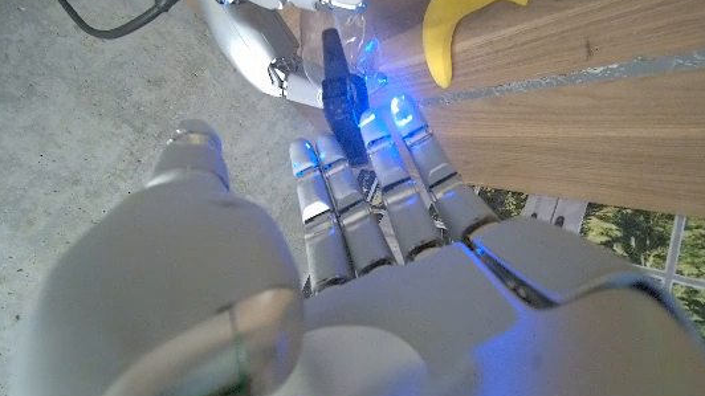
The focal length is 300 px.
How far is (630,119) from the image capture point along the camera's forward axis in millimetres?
325

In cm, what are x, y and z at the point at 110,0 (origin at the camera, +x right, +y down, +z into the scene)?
(-52.0, -39.3, 67.4)

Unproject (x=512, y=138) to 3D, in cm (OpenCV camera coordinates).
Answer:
(26.2, -9.0, 46.8)

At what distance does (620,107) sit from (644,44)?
8.0 cm

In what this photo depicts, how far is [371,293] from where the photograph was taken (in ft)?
0.224

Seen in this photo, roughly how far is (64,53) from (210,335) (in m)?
0.879

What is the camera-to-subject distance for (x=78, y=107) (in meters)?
0.673

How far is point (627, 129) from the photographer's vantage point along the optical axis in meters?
0.335

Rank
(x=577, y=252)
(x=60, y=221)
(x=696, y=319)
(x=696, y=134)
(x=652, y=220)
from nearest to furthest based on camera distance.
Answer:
(x=577, y=252), (x=696, y=134), (x=696, y=319), (x=652, y=220), (x=60, y=221)

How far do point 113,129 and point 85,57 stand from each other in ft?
0.457

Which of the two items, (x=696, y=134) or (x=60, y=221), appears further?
(x=60, y=221)

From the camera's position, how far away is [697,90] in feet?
0.858

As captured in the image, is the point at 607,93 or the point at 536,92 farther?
the point at 536,92

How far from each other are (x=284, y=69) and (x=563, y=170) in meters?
0.450

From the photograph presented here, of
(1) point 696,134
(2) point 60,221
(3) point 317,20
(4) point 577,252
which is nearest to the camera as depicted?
(4) point 577,252

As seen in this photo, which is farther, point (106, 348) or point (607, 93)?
point (607, 93)

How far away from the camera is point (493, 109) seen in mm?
440

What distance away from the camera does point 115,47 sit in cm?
69.0

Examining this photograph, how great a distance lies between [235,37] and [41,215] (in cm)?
70.3

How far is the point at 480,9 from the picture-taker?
32.3 centimetres

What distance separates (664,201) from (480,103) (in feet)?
0.934

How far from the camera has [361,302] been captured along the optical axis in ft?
0.219

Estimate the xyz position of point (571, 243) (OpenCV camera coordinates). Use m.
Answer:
(0.051, 0.010, 0.066)
